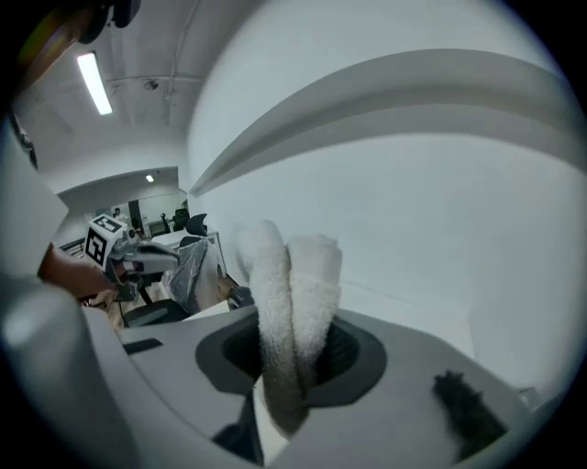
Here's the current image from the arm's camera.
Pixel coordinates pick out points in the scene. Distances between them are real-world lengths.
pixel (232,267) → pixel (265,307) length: 1865 millimetres
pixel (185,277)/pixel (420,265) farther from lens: pixel (185,277)
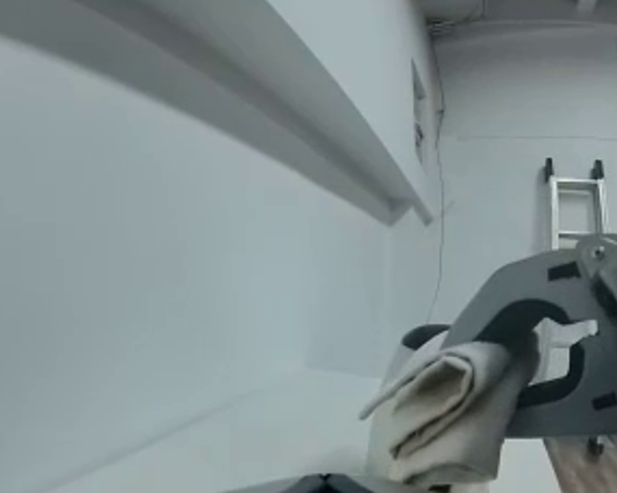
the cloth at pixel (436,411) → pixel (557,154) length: 2542 millimetres
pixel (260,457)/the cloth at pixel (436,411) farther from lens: pixel (260,457)
